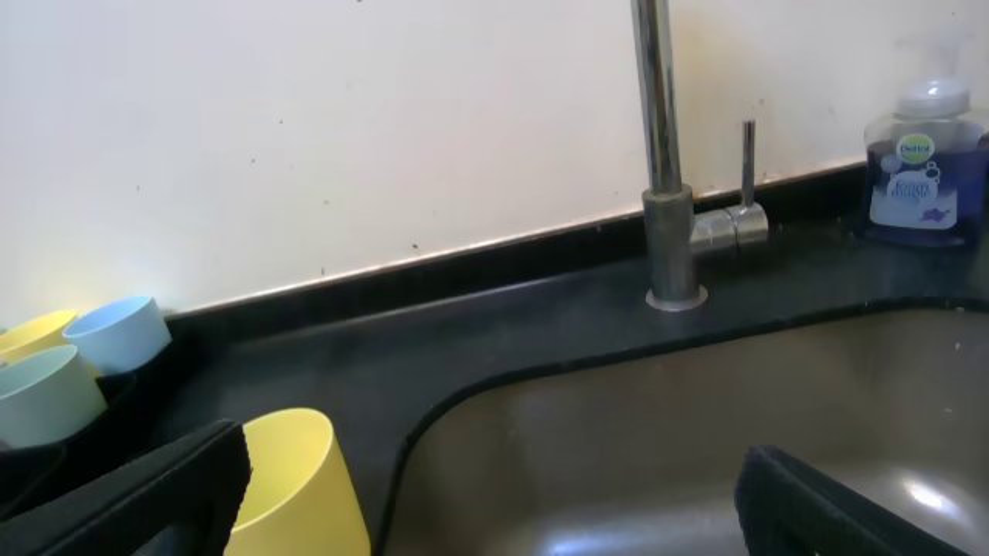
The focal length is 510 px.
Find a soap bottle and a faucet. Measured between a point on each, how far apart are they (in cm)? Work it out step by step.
Soap bottle: pixel (926, 155), depth ≈ 42.0 cm
Faucet: pixel (665, 155), depth ≈ 39.0 cm
Gap across the image ≈ 23.0 cm
Depth gap = 42.0 - 39.0 = 3.0 cm
Total distance = √(gap across the image² + depth gap²) = √(23.0² + 3.0²) = 23.2 cm
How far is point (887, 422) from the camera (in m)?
0.352
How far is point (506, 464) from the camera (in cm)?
38.7
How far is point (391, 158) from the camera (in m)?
0.486
